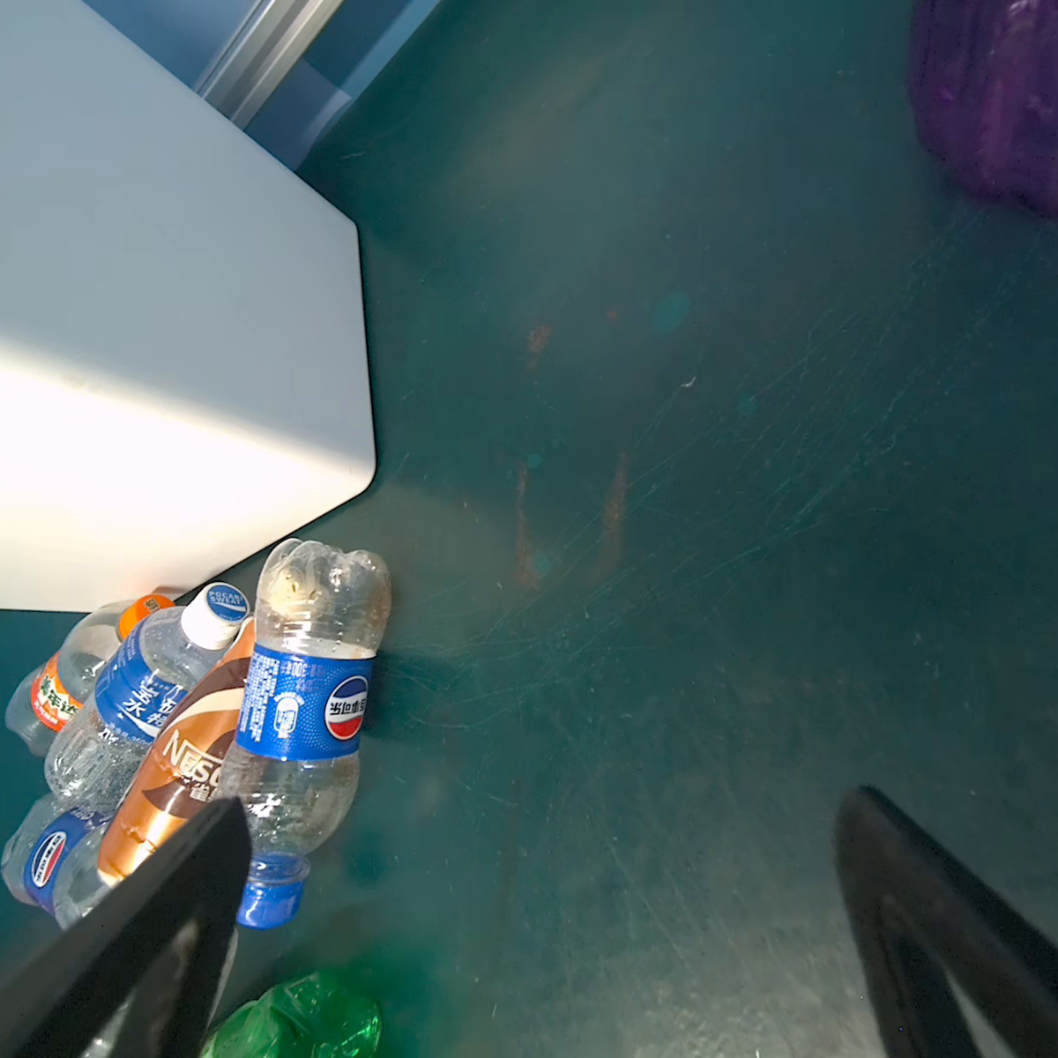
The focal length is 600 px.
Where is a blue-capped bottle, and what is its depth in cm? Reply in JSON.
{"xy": [321, 597], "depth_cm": 26.4}
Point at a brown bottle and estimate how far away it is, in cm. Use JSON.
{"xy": [175, 784], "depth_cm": 29.5}
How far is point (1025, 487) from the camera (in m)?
0.172
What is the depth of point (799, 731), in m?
0.192
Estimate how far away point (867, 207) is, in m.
0.217
